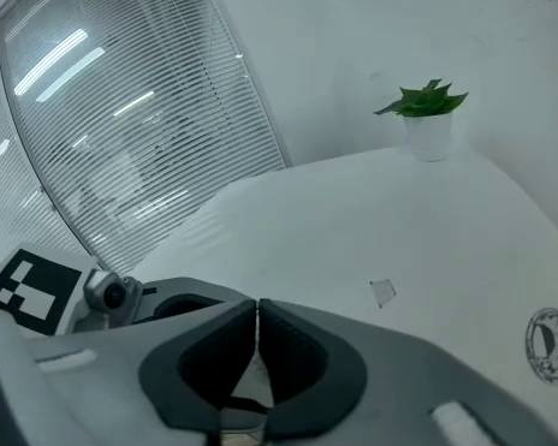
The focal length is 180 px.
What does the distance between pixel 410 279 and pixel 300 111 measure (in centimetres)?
78.9

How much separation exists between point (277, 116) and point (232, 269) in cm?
78.3

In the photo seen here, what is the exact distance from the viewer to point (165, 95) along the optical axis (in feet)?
1.822

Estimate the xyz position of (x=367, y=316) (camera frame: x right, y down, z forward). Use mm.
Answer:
(87, 91, 162)

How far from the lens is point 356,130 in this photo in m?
0.660

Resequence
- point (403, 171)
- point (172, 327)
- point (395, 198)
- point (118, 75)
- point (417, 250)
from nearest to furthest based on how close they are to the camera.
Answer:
point (172, 327) < point (417, 250) < point (395, 198) < point (403, 171) < point (118, 75)

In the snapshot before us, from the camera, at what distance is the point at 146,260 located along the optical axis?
433mm

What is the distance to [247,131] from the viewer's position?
29.33 inches

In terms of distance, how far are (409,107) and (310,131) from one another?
0.535 metres

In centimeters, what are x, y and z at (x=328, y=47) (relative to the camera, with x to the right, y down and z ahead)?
(20.5, -63.6, 49.4)

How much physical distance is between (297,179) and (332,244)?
0.304 m

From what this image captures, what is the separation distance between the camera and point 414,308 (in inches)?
5.90

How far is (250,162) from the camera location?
31.92 inches

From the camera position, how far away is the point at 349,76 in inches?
20.92

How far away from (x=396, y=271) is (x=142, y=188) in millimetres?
907

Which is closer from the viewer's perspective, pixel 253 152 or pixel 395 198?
pixel 395 198

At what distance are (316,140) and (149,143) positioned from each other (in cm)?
74.6

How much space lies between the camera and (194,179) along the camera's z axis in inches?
29.49

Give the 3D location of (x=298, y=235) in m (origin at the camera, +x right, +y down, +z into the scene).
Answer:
(0.034, 0.021, 0.309)

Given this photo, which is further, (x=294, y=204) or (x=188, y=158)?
(x=188, y=158)

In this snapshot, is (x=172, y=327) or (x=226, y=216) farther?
(x=226, y=216)

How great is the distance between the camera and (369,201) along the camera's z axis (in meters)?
0.312

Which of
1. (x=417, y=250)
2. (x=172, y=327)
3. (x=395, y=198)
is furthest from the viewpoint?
(x=395, y=198)
